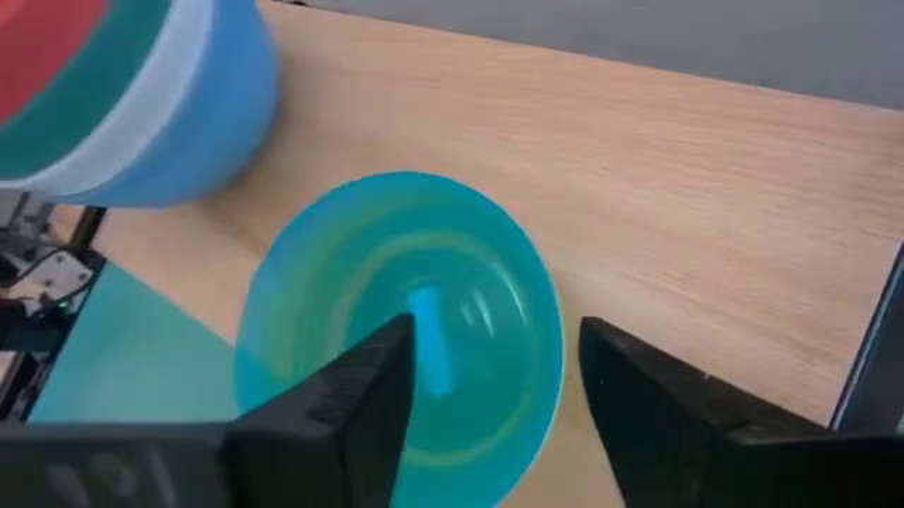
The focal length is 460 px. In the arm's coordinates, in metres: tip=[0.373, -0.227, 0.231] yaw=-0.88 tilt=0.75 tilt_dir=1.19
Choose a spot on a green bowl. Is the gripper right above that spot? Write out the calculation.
Green bowl: at (54, 122)
Where the gripper would land: (570, 356)
Error right in the picture ~ -0.172 m
Error up in the picture ~ 0.086 m
Picture right, in the arm's axes = (cos(yaw), sin(yaw)) = (cos(-0.88), sin(-0.88)) = (0.637, -0.771)
Picture up, in the arm's axes = (-sin(yaw), cos(yaw)) = (0.771, 0.637)
Move = error right * picture right + error up * picture up = -0.172 * (0.637, -0.771) + 0.086 * (0.771, 0.637) = (-0.043, 0.187) m
Target = tip + move = (0.373, -0.227) + (-0.043, 0.187) = (0.330, -0.040) m
Distance to move = sqrt((-0.043)**2 + 0.187**2) = 0.192 m
Lined up (within 0.02 m)? 0.192 >= 0.02, so no
